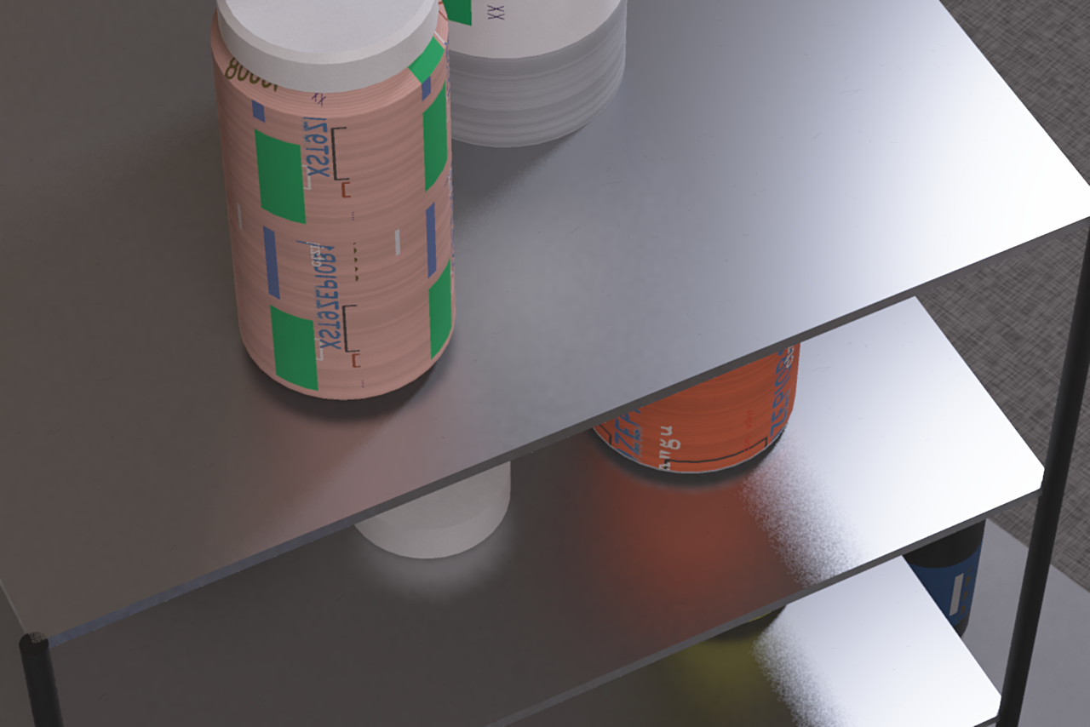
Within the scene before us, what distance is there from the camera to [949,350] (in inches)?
48.80

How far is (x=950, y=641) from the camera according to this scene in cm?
133.3

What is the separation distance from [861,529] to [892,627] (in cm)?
15.3

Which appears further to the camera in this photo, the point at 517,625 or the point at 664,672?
the point at 664,672

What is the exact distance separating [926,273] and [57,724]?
0.954 ft

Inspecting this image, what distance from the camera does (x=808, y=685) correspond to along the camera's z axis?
132.0cm

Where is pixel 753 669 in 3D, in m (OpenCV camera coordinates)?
(0.077, 0.113, 1.324)

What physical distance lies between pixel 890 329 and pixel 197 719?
282 mm

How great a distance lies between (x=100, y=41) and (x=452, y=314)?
6.62 inches

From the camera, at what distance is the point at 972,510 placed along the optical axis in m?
1.197

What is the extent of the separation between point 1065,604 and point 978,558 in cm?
6.6

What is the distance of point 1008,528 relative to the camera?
229.1 cm

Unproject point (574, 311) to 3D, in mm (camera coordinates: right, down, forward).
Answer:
(9, -15, 1068)

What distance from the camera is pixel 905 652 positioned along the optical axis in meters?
1.329

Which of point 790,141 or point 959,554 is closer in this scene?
point 790,141

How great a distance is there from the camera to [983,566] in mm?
1531

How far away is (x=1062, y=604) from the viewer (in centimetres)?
151.9

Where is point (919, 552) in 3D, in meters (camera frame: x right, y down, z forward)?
(0.151, 0.077, 1.448)

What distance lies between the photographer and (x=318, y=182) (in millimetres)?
966

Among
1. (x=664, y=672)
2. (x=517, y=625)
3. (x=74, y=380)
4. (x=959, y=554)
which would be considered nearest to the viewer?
(x=74, y=380)

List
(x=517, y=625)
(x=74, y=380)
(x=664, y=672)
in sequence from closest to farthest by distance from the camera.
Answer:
(x=74, y=380) → (x=517, y=625) → (x=664, y=672)

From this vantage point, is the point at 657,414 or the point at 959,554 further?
the point at 959,554

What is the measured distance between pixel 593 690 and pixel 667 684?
0.027 meters
